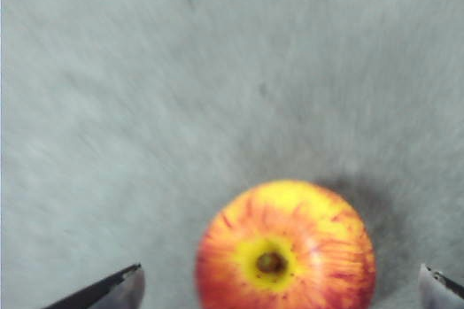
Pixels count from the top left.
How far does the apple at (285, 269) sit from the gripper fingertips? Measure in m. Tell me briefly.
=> Measured at the fingertips, my distance to the apple at (285, 269) is 0.006 metres.
